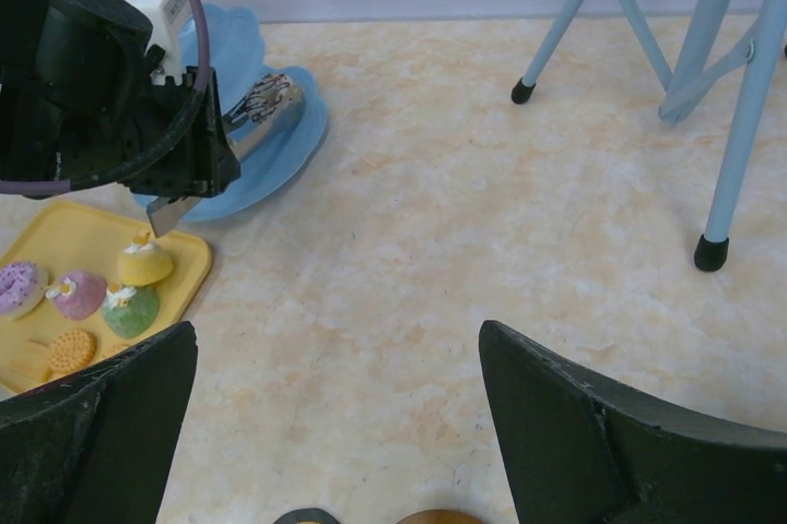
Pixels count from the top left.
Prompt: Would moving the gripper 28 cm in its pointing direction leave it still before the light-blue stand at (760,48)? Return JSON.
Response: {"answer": false}

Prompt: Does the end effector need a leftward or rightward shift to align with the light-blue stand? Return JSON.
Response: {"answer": "right"}

